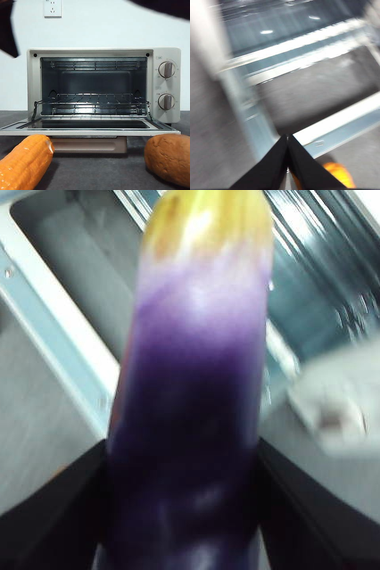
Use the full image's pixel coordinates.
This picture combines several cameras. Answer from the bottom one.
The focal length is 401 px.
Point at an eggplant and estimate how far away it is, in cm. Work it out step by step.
Pixel: (193, 409)
Endpoints: (125, 350), (263, 361)
Span in pixels = √((263 - 125)² + (361 - 350)²) = 138 px
Physical span ≈ 3.8 cm
Depth = focal length × physical span / span in pixels = 401 × 3.8 / 138 = 11.0 cm
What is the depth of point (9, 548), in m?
0.069
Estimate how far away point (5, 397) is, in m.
0.321
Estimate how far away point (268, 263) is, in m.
0.107
